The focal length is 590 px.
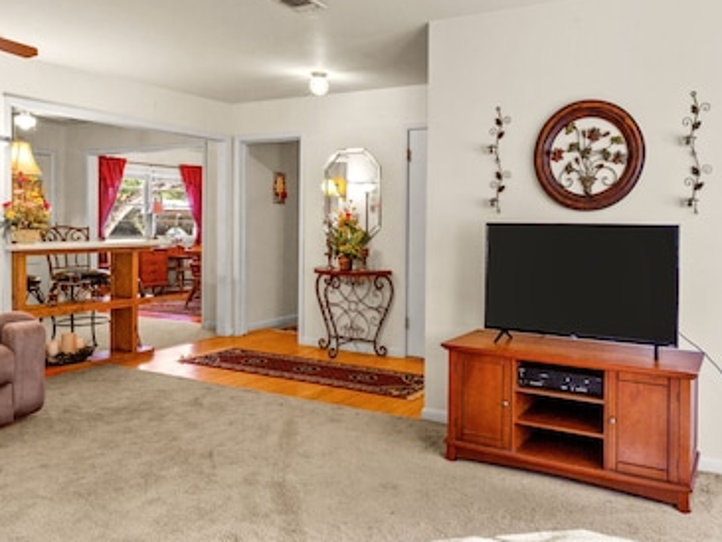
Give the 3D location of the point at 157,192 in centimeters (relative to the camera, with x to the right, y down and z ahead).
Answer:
(-326, -132, 1037)

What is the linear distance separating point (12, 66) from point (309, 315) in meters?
3.11

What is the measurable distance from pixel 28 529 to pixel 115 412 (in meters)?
1.51

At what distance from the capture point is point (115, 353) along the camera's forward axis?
5.74 meters

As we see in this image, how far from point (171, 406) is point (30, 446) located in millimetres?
812

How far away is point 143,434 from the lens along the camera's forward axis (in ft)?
11.9

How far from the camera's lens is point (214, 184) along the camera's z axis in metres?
6.56

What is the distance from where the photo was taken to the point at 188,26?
3.88 meters

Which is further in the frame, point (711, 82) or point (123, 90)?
point (123, 90)

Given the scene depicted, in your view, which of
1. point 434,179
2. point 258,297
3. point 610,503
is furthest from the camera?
point 258,297

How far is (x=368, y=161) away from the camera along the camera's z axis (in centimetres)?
549

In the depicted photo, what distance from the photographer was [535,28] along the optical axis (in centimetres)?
315

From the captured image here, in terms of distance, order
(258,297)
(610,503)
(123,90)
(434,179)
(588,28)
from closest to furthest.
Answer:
(610,503) → (588,28) → (434,179) → (123,90) → (258,297)

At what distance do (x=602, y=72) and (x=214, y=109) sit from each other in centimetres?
433

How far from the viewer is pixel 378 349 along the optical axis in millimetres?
5514

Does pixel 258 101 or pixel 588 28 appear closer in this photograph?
pixel 588 28

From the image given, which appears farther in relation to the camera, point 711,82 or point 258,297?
point 258,297

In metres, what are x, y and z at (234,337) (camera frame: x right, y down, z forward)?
(-1.25, 0.67, 6.46)

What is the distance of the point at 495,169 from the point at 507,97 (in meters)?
0.41

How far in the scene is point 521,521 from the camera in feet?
7.89

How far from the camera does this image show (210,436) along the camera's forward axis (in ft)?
11.7

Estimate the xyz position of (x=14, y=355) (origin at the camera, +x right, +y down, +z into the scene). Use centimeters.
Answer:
(-198, 48, 389)

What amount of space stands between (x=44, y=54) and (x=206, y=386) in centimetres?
272
